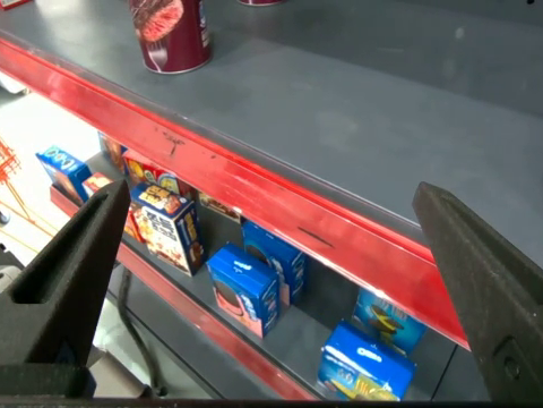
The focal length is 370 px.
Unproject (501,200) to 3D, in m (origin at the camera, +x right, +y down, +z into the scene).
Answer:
(0.134, -0.002, 0.224)

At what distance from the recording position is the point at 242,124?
0.943 feet

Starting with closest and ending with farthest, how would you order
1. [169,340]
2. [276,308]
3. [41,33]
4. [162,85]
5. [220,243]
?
[162,85] → [41,33] → [276,308] → [220,243] → [169,340]

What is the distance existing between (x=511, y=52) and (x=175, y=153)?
1.018 feet

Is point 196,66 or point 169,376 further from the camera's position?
point 169,376

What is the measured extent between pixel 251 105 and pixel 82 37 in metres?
0.25

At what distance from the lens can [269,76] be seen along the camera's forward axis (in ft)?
1.10

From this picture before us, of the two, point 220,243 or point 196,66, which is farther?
point 220,243

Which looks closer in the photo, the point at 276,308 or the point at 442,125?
the point at 442,125

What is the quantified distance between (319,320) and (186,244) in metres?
0.26

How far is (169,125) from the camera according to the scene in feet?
0.98

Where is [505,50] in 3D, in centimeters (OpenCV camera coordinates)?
(21.0, -13.8, 34.3)

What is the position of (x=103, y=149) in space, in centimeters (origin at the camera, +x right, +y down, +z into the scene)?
(-39.3, -12.8, 83.2)

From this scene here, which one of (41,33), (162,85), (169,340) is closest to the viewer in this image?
(162,85)

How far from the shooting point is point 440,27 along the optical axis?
38.2cm

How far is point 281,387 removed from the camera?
23.00 inches

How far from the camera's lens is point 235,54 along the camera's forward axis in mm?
368

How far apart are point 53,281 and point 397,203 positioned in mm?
192

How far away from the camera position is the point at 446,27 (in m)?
0.38

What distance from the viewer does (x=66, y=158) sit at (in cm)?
70.0

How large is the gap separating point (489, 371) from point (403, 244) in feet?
0.41

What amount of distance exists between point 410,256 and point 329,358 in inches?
12.47

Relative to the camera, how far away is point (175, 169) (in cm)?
30.7
